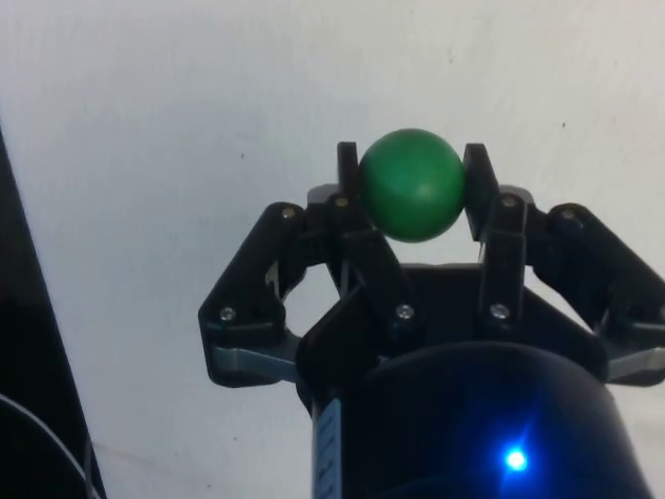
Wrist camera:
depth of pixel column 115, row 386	25.0 inches
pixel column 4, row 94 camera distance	18.7 inches
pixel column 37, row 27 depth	17.6 inches
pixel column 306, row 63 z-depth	17.8 inches
